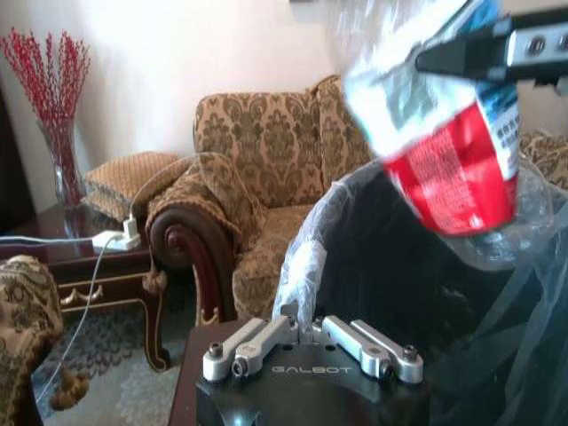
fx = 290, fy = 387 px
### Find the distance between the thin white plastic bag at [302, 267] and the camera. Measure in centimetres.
~24.2 centimetres

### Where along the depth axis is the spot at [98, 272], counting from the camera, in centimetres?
~126.4 centimetres

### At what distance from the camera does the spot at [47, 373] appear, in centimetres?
~139.7 centimetres

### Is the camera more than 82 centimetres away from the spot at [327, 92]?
yes

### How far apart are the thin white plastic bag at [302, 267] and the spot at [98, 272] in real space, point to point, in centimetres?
~133.4 centimetres

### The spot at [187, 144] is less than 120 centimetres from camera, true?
no

